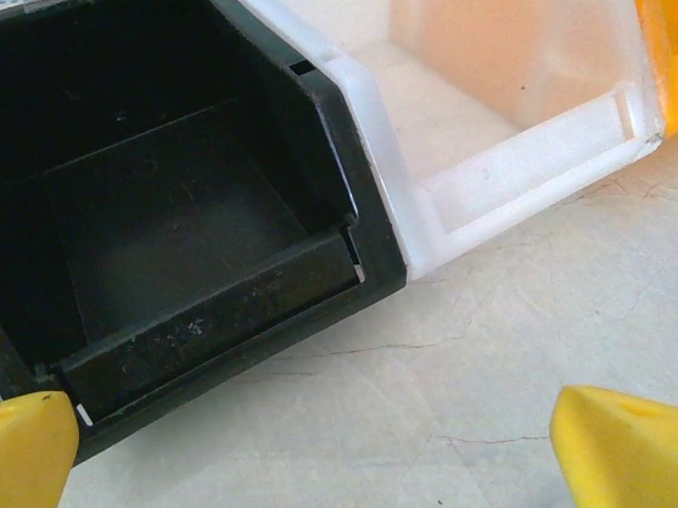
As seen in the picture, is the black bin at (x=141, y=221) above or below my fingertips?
above
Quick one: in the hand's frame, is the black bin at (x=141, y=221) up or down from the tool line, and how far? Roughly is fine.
down: 21 millimeters
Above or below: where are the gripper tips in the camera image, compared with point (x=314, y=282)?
below
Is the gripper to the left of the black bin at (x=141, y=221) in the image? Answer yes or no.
no
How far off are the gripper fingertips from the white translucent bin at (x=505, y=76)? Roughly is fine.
~203 millimeters
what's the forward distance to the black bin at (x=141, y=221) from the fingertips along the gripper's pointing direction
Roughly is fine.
~135 millimeters
